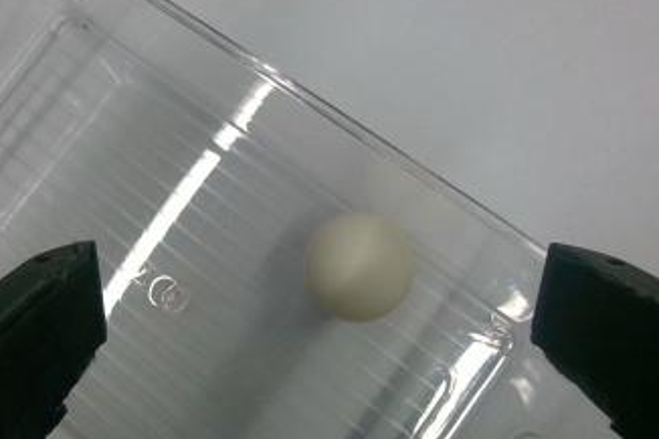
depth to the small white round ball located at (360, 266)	153 millimetres
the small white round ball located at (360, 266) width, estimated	39 millimetres
